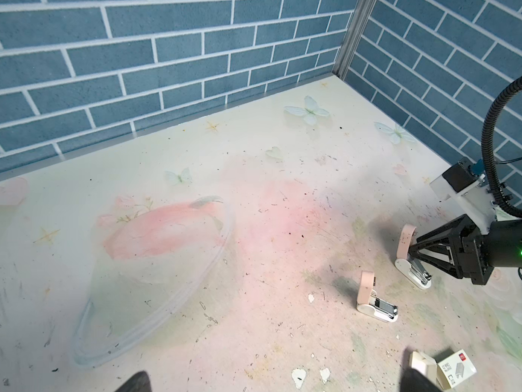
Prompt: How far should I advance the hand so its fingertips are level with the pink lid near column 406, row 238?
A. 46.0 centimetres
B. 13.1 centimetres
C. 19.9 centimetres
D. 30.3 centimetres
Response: D. 30.3 centimetres

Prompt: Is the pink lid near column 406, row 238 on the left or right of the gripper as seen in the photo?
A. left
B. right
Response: B. right

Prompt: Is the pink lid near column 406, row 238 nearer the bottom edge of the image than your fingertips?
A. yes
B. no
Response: B. no

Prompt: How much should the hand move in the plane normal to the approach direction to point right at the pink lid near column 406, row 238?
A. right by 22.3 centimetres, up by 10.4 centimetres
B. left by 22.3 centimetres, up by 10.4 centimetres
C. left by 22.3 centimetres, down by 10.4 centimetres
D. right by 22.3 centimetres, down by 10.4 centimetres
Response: D. right by 22.3 centimetres, down by 10.4 centimetres

